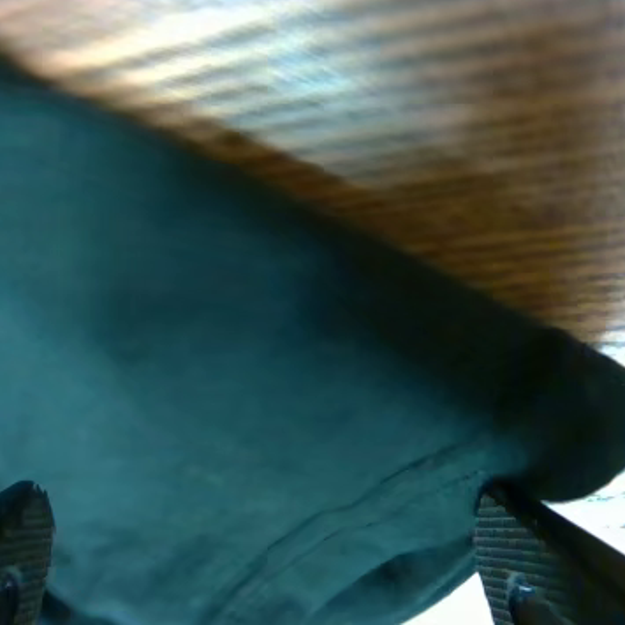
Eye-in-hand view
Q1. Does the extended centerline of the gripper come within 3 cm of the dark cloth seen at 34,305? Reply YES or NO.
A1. NO

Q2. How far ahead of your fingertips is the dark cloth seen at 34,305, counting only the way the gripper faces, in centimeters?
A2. Roughly 4.4 cm.

